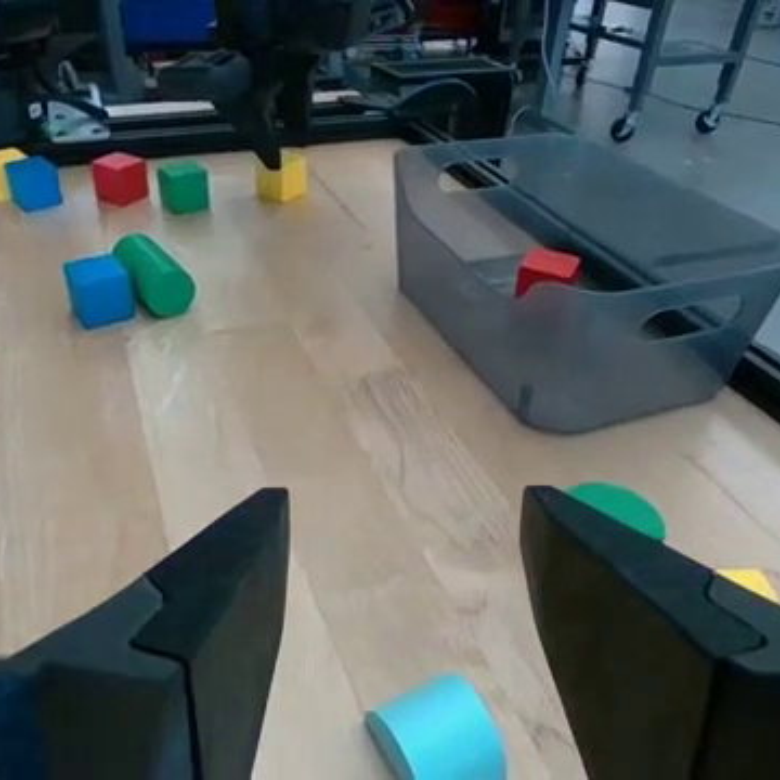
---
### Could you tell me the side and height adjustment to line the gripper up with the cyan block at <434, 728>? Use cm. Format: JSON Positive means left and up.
{"left_cm": -1.7, "up_cm": -10.7}

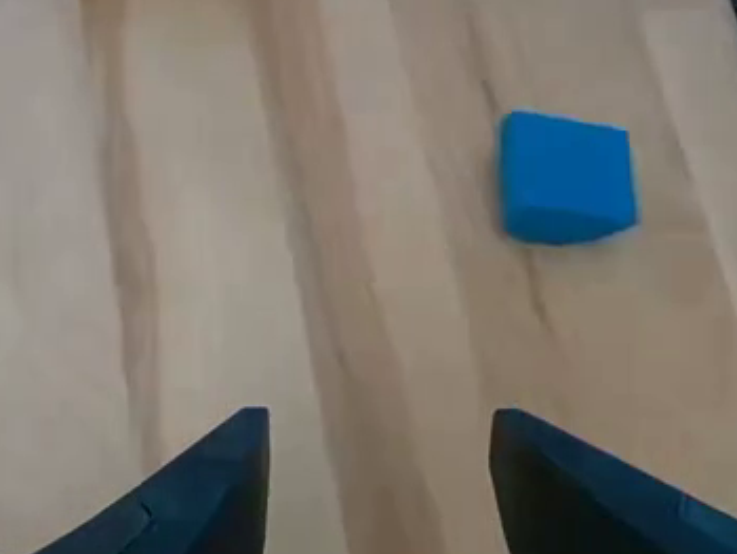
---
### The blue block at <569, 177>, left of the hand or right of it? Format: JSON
{"estimate": "right"}

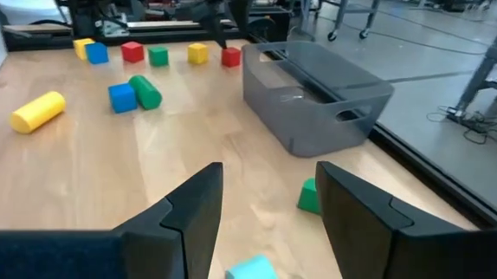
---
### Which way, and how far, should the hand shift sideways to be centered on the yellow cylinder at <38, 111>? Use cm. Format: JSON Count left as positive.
{"left_cm": 26.7}

